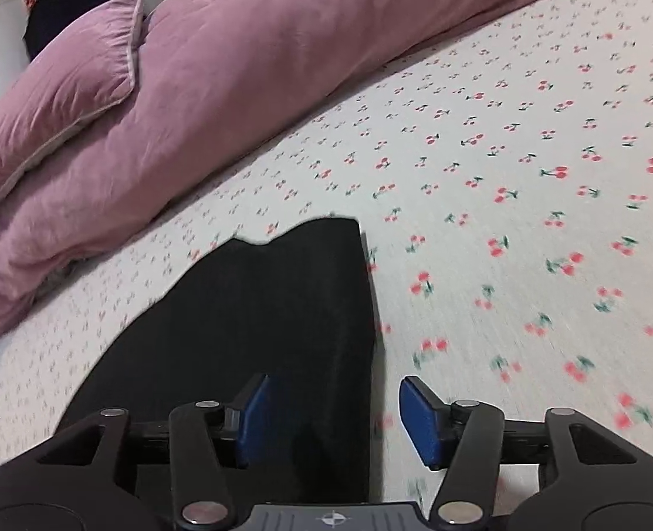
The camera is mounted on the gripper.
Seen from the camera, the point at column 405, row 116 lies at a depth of 37 cm.
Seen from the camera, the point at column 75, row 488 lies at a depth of 5 cm.
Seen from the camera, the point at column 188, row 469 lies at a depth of 7 cm.
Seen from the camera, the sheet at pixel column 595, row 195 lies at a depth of 20 cm.
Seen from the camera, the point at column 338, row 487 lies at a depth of 14 cm.
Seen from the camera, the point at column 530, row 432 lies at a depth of 8 cm.
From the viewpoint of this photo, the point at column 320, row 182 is 37 cm away.
